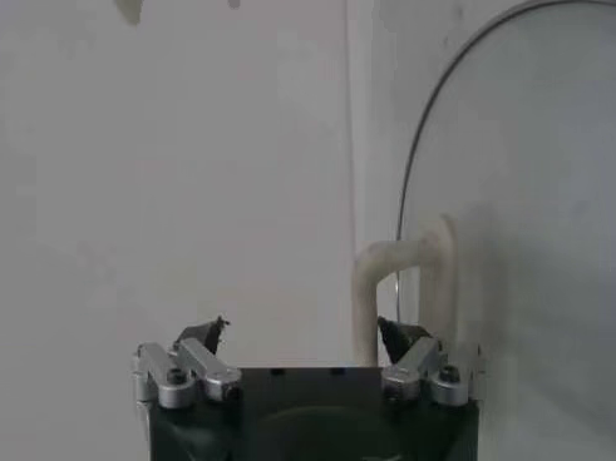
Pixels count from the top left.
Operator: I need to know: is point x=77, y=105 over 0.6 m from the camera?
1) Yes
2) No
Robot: 2
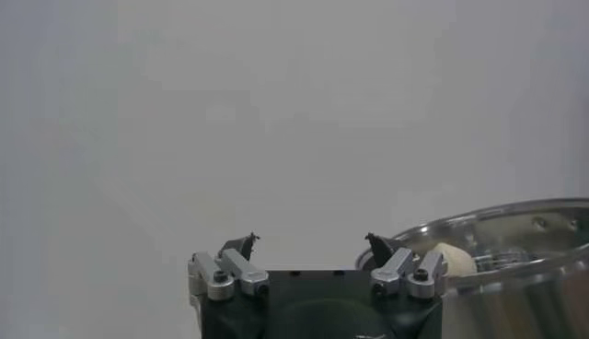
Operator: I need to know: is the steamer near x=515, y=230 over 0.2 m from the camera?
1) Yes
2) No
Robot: 1
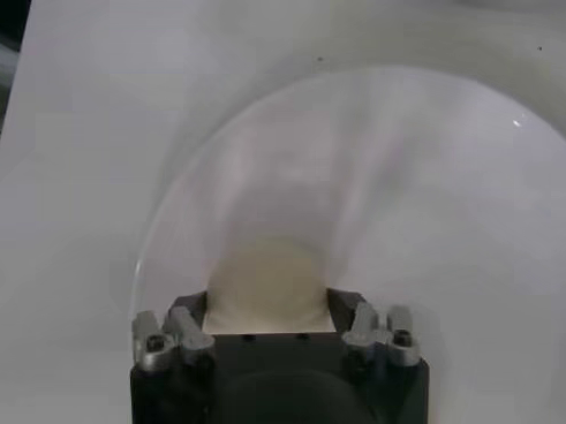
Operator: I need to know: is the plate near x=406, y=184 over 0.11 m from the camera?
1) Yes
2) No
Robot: 1
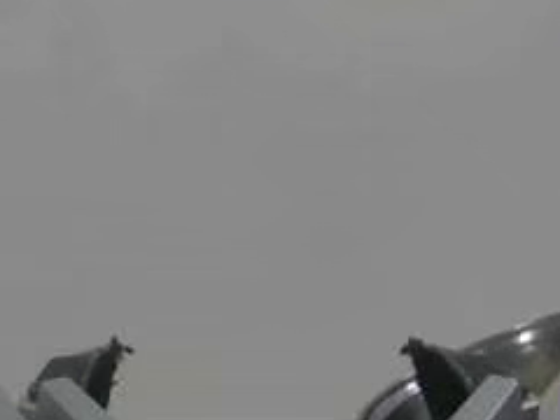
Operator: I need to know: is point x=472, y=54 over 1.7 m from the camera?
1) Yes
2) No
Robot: 2
